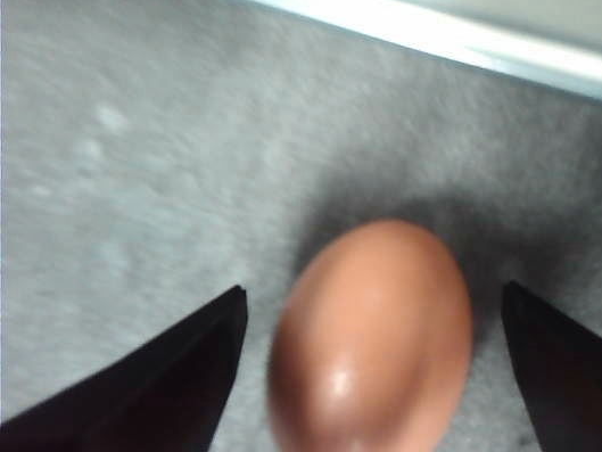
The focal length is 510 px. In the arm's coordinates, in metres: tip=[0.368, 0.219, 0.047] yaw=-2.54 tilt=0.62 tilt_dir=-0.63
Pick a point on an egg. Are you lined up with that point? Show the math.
Egg: at (374, 338)
Where the gripper would land if it went straight down: (377, 300)
Gap right in the picture ≈ 0.004 m
Gap up in the picture ≈ -0.007 m
Picture right, in the arm's axes = (cos(yaw), sin(yaw)) = (cos(-2.54), sin(-2.54)) = (-0.824, -0.566)
Picture up, in the arm's axes = (-sin(yaw), cos(yaw)) = (0.566, -0.824)
Move = gap right × picture right + gap up × picture up = 0.004 × (-0.824, -0.566) + (-0.007) × (0.566, -0.824) = (-0.007, 0.004) m
Target = tip + move = (0.368, 0.219) + (-0.007, 0.004) = (0.361, 0.223) m
Length of the move = √((-0.007)² + 0.004²) = 0.008 m
Lined up (within 0.02 m)? 0.008 < 0.02, so yes
